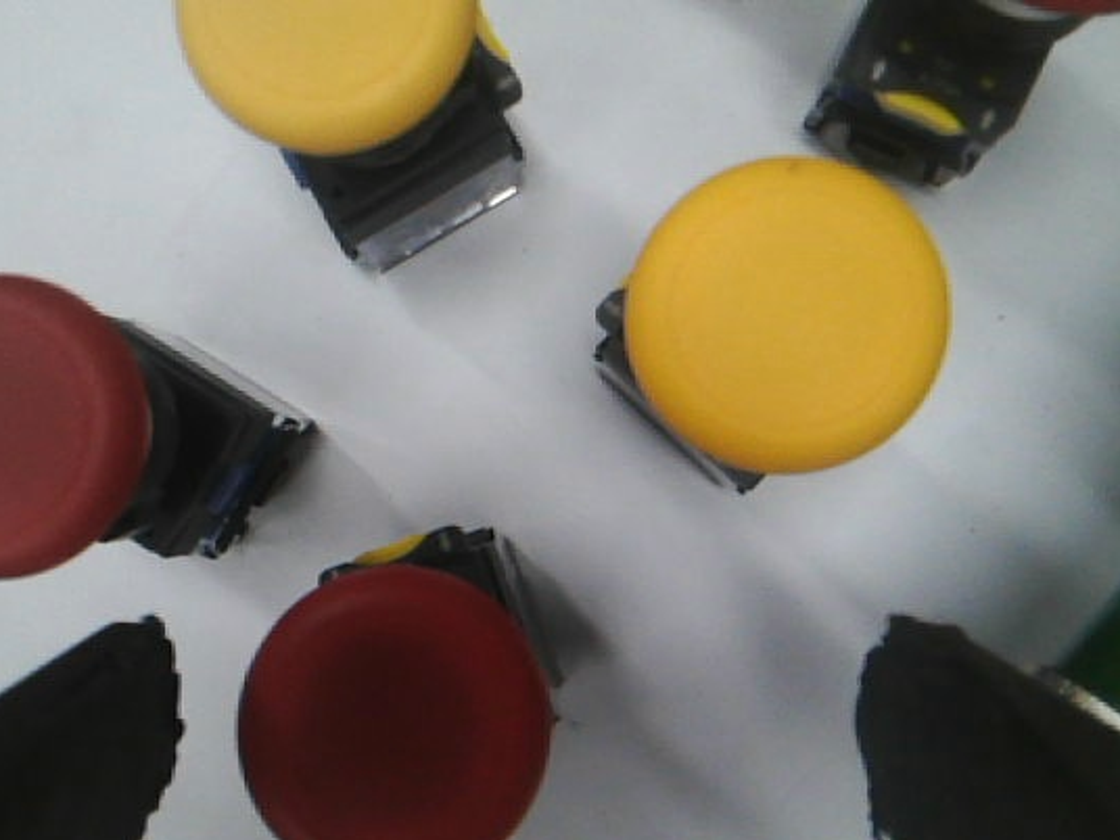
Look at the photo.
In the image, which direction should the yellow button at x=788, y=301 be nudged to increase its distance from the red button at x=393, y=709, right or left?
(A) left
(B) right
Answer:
(B) right
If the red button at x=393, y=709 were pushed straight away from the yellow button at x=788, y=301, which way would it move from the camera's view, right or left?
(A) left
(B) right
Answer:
(A) left
